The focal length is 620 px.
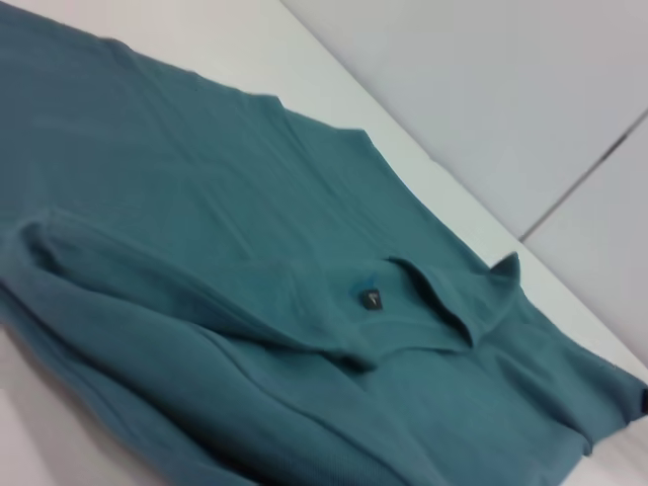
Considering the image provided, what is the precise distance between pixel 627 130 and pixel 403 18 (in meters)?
0.411

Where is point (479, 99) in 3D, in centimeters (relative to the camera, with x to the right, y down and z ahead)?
(25.3, -23.1, 97.1)

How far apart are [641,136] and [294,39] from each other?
1.760 feet

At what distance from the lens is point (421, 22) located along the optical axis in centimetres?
103.2

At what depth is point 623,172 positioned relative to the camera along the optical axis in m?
0.850

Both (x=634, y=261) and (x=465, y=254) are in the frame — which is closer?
(x=465, y=254)

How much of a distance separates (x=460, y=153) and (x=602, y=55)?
9.39 inches

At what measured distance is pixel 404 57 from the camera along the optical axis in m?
1.049

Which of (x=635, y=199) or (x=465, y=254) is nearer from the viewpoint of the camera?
(x=465, y=254)

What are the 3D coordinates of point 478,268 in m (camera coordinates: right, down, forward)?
(0.172, 0.024, 0.663)

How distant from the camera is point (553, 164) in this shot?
0.903 m

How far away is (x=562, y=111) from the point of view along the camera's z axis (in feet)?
2.945

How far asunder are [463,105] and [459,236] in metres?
0.350

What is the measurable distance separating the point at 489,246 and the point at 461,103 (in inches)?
12.15

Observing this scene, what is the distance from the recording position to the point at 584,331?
0.752 metres

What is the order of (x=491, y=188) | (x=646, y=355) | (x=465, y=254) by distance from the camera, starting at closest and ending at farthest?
(x=465, y=254) < (x=646, y=355) < (x=491, y=188)

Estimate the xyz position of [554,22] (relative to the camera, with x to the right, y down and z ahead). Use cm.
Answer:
(34.4, -32.6, 90.6)

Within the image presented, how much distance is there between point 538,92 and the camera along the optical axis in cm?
91.8

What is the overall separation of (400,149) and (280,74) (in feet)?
0.712

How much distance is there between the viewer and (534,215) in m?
0.917

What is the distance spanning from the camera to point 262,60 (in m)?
0.770

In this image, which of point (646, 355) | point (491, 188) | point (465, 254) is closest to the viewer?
point (465, 254)

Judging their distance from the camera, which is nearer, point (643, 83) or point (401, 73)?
point (643, 83)
